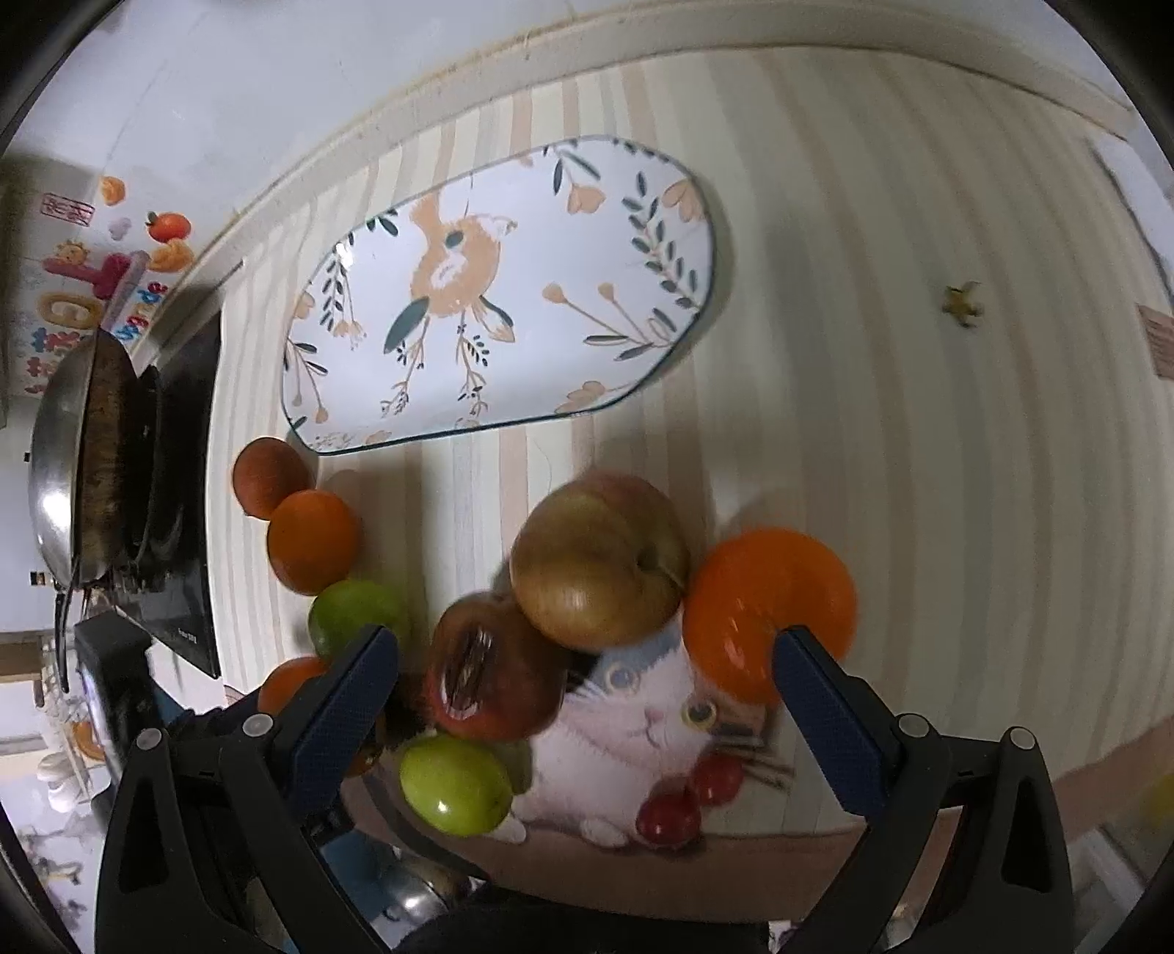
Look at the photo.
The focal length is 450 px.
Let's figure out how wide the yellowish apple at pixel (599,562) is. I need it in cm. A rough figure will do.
about 6cm
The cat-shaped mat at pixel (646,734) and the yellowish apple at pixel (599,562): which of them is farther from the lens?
the cat-shaped mat
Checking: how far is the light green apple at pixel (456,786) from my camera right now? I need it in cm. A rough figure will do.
about 18cm
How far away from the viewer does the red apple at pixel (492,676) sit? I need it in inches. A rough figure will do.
about 6in
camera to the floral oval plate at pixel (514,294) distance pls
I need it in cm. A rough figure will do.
about 22cm
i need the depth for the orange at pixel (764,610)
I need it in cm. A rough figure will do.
about 13cm
